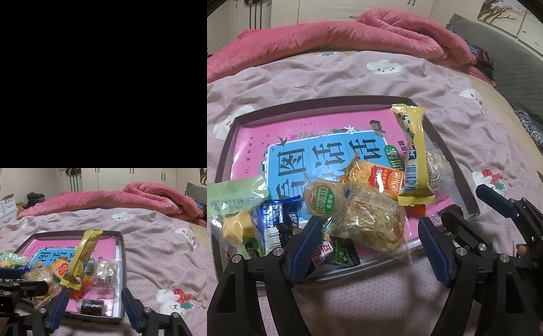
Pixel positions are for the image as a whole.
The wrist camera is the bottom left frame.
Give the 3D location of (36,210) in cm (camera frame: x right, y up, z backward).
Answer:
(-46.8, 32.0, -58.6)

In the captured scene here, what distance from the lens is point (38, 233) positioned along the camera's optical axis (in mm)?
304

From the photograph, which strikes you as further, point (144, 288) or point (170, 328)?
point (144, 288)

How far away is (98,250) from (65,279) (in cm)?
13.0

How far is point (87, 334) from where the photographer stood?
10.9cm

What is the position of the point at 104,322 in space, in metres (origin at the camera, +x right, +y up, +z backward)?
(0.003, -0.097, -0.118)

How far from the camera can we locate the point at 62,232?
300 mm

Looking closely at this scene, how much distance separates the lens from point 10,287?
59 mm

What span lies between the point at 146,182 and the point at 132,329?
3.394 feet

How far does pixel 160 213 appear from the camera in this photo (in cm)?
45.1

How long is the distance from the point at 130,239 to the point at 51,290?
0.237 meters

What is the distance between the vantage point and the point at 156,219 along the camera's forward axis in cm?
41.5

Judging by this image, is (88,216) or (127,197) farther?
(127,197)

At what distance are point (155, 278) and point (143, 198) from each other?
24.60 inches

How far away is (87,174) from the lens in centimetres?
198.0

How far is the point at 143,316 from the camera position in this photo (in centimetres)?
6.6

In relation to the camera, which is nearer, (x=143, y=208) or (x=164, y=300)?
(x=164, y=300)

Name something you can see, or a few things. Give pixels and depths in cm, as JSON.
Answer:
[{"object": "small dark wrapped sweet", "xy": [91, 306], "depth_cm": 11.7}]
